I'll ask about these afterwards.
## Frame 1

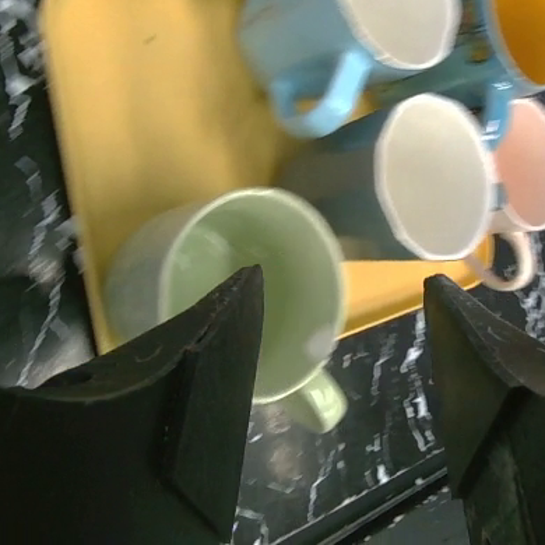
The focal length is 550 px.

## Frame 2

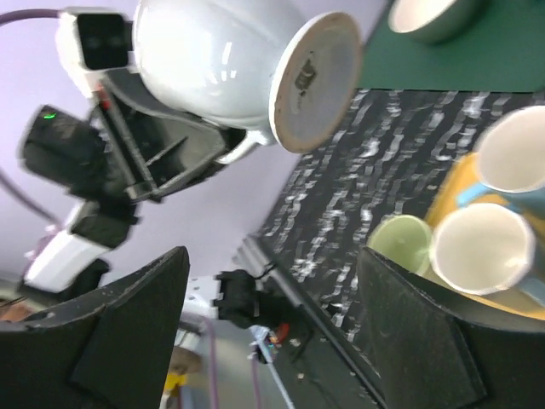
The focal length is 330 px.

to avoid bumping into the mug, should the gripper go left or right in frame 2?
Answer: left
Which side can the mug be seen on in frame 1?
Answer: right
